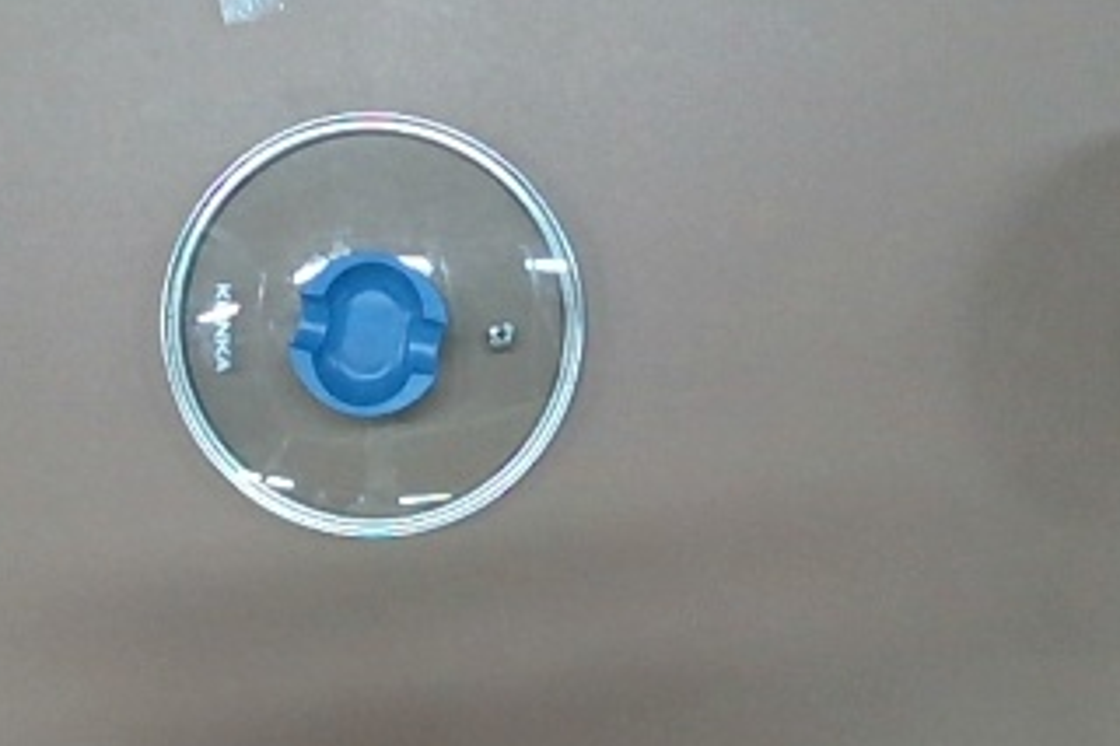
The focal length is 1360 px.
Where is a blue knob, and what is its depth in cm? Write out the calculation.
Location: (372, 316)
Opposite edges: (354, 413), (383, 255)
Size in pixels = sqrt((383 - 354)**2 + (413 - 255)**2) = 161 px
Actual size ~ 6.0 cm
Depth = focal length * actual size / size in pixels = 1360 * 6.0 / 161 = 50.7 cm
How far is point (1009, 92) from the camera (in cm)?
53.9
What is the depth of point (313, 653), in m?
0.576
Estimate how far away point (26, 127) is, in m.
0.546
